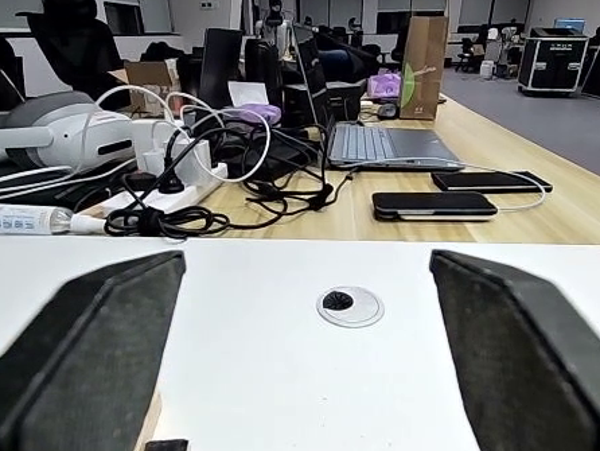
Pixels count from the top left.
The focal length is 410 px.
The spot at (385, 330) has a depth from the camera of 32 cm.
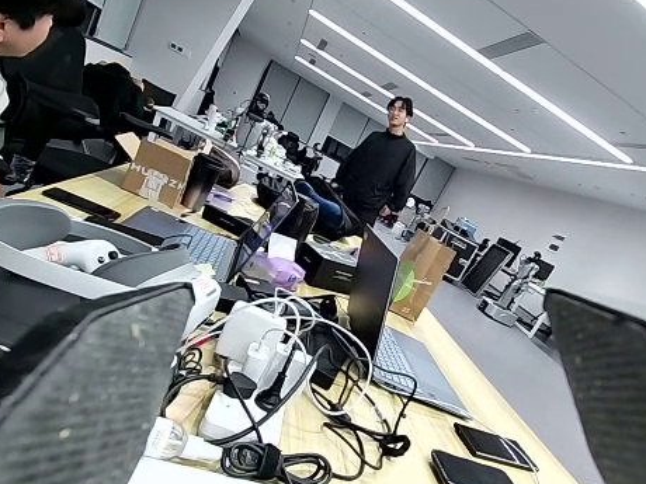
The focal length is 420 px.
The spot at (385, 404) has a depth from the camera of 72 cm.
